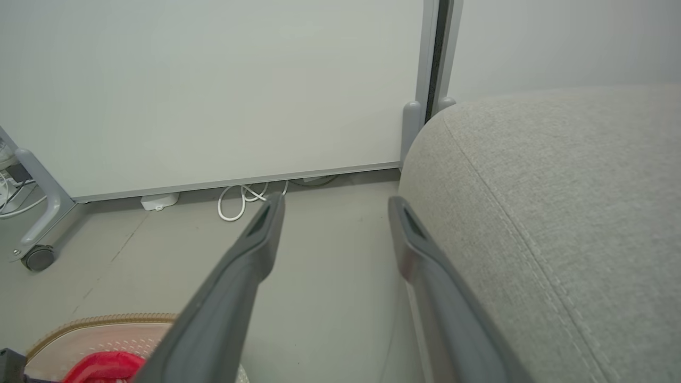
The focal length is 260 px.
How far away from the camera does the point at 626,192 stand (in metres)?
0.155

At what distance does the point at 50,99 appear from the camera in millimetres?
532

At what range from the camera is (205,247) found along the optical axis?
631 mm

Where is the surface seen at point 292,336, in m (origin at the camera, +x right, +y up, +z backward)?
(-0.080, -0.259, -0.456)

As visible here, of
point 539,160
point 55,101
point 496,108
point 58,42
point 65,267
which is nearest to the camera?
point 539,160

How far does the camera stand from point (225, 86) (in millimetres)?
547

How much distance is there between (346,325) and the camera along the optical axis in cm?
46.3

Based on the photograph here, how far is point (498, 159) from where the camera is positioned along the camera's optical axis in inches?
8.76

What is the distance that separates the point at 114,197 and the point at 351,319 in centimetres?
72.5

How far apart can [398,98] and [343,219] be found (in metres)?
0.318

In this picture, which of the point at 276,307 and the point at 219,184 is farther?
the point at 219,184

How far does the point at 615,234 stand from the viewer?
0.140 metres

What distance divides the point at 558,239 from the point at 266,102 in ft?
1.835

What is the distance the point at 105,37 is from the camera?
471mm

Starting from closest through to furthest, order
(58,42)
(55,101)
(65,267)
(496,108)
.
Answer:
(496,108) → (58,42) → (55,101) → (65,267)

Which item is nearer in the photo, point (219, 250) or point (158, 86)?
point (158, 86)

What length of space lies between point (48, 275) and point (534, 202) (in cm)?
96.0

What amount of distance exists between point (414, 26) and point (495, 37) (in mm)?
175

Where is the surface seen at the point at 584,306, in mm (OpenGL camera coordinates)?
(125, -59, -126)

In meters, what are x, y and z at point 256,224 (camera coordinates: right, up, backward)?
(-0.028, -0.012, -0.090)

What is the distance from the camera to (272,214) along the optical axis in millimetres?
92

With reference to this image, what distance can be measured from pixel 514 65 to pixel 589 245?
0.569m
